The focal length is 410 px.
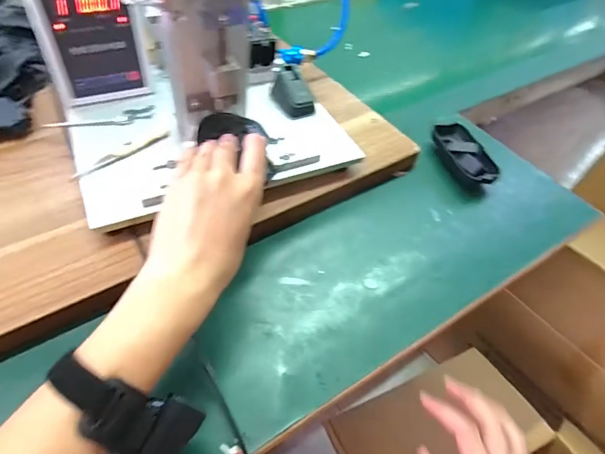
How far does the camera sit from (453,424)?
1.153 feet

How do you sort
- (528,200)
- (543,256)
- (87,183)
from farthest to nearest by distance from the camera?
(528,200), (543,256), (87,183)

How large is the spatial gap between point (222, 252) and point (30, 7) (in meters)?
0.344

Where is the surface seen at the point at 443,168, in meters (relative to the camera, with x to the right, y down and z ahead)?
(0.189, -0.079, 0.569)

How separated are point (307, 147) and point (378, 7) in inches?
32.90

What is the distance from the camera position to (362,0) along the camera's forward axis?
1.101m

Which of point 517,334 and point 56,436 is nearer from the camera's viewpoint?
point 56,436

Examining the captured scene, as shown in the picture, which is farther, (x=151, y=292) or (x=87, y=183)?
(x=87, y=183)

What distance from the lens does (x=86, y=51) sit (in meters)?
0.465

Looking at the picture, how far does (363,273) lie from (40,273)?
316mm

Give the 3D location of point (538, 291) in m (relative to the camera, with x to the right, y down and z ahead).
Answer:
(0.445, 0.121, 0.809)

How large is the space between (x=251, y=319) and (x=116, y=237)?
0.157 metres

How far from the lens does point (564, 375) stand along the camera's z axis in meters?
0.849

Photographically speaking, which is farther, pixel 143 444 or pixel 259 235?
pixel 259 235

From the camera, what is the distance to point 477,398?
0.383 meters

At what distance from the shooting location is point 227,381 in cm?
34.9

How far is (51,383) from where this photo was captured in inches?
9.57

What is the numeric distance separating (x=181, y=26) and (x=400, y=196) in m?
0.315

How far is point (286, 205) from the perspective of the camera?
46.5 centimetres

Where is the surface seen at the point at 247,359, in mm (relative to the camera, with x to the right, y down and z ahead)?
(-49, 118, 365)

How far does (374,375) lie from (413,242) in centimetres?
16.5

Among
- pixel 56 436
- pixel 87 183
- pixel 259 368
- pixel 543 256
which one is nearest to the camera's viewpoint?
pixel 56 436

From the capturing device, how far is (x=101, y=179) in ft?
1.372
